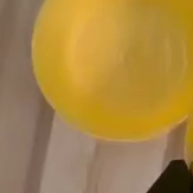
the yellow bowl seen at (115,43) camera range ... 0.291 m.
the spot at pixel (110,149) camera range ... 0.291 m.
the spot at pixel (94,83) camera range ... 0.292 m.
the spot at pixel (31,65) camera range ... 0.307 m.
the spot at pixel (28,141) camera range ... 0.304 m.
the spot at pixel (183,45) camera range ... 0.277 m.
